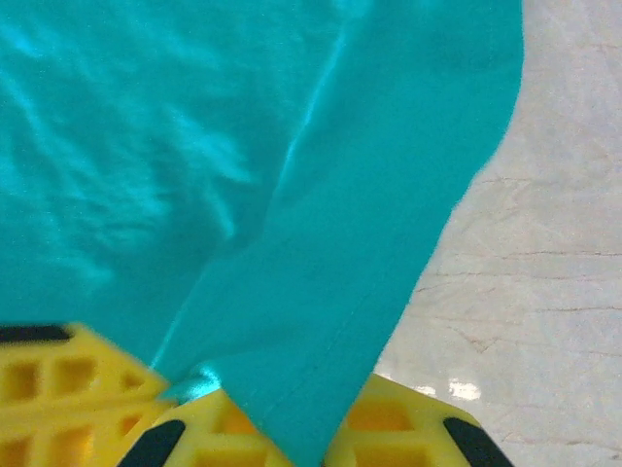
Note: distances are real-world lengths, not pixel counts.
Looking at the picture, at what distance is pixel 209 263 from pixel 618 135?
193 millimetres

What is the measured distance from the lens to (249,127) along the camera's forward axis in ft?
0.60

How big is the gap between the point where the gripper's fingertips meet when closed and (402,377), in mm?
114

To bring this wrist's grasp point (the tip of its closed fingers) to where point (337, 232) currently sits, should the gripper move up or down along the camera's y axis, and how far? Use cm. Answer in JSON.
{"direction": "up", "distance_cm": 3.6}

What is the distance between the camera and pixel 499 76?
0.16 meters

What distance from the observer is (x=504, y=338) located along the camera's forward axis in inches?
6.98

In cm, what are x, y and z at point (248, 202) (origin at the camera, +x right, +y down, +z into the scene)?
(-2.9, -1.6, 19.1)

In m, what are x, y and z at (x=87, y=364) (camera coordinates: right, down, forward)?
(-0.066, 0.039, 0.114)

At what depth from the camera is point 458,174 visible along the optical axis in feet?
0.56

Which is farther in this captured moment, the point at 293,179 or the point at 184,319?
the point at 184,319

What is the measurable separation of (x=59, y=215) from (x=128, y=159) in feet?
0.18

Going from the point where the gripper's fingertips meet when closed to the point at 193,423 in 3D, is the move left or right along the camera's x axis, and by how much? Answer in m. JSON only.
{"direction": "left", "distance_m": 0.020}

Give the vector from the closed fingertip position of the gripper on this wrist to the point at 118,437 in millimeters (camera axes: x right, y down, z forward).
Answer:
(-54, 21, 12)

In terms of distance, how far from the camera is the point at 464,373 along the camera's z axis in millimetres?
184

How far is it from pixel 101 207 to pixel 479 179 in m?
0.19

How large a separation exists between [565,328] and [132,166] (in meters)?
0.22

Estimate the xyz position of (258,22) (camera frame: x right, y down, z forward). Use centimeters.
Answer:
(-2.3, -9.9, 17.7)

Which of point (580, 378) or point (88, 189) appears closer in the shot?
point (580, 378)

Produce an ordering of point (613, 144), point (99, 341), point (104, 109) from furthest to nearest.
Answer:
point (104, 109)
point (613, 144)
point (99, 341)

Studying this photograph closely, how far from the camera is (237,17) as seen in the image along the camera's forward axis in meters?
0.18

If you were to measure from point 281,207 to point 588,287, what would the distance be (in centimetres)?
14.3

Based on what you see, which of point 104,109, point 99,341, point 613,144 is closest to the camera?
point 99,341

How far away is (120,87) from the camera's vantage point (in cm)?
19.5

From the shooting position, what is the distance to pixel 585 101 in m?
0.16

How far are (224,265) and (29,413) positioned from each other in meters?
0.11

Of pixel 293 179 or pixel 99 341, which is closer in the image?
pixel 99 341

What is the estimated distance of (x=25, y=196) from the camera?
216 mm
